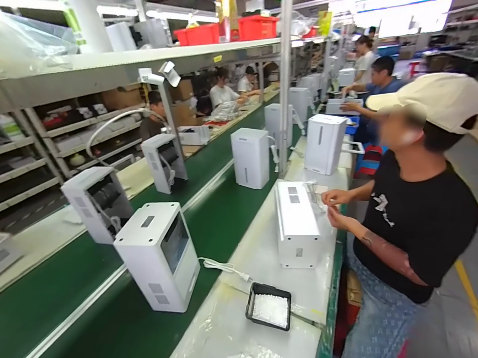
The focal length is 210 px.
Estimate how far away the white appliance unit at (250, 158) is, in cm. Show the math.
Edges: (249, 128), (251, 188)
Actual size ~ 38.2 cm
Size in the image = sqrt((251 - 249)**2 + (188 - 128)**2) = 60 px
Depth = focal length * actual size / size in the image = 210 * 38.2 / 60 = 133.7 cm
